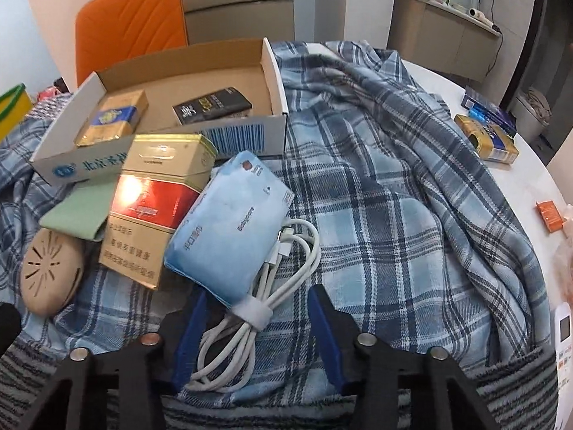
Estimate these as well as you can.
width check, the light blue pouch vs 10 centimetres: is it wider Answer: no
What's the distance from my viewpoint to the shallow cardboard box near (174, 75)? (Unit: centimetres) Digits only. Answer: 28.1
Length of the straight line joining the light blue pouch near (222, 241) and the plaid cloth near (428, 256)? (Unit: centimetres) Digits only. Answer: 12.6
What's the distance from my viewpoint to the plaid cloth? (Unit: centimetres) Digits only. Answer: 13.3
